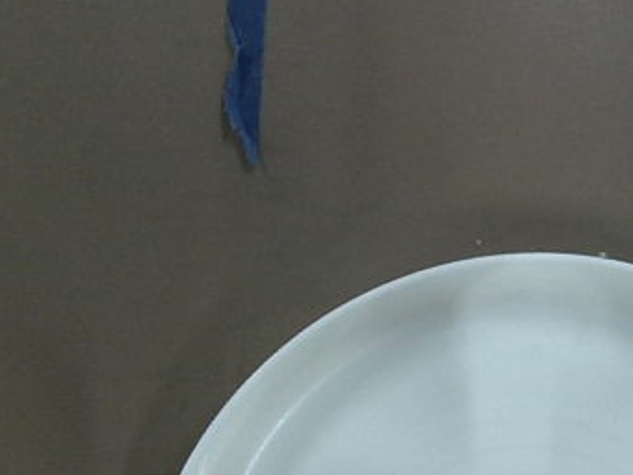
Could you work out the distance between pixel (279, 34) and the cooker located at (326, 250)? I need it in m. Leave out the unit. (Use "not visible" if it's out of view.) not visible
Say the depth of the plate located at (574, 418). I need it in m. Leave out the unit. (Use "not visible" if it's out of view.) 0.196
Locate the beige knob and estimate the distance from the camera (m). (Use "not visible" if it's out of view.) not visible
Along the viewing direction, how far away is pixel (470, 182)? I need it in m. Leave out the unit. 0.205
